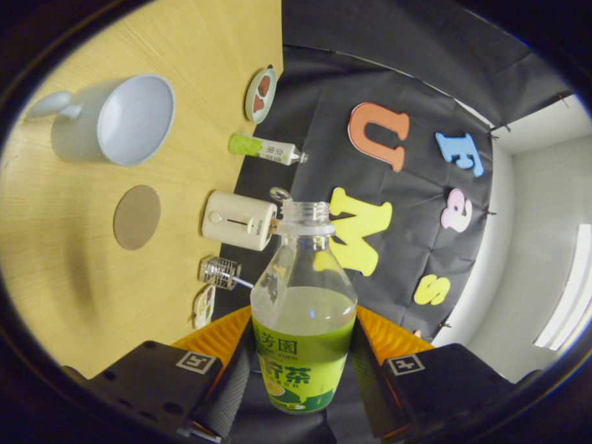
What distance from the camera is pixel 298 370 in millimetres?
93

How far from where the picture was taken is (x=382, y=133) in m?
0.772

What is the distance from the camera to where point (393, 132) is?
2.545 feet

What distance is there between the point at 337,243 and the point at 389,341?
2.431 ft

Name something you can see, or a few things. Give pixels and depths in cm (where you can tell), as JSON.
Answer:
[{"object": "uncapped bottle", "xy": [303, 322], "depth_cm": 9.3}, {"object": "table", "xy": [79, 277]}]

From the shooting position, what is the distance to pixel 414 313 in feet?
2.943

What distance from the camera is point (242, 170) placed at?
0.752m

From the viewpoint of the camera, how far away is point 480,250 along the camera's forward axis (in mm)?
932

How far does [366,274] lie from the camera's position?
850 mm

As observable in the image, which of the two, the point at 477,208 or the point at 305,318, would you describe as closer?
the point at 305,318

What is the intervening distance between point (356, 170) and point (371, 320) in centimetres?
76.5

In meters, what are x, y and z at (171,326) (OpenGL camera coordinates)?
(-0.366, -0.346, -0.454)

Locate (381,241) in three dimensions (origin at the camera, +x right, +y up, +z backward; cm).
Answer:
(36.0, -9.7, -83.6)

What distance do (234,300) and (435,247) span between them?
3.197 ft

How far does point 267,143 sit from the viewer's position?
1.710 ft

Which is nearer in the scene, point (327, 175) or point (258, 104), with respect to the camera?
point (258, 104)

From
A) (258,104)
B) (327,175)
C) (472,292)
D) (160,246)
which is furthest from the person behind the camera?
(472,292)

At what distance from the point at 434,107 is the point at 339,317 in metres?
1.221
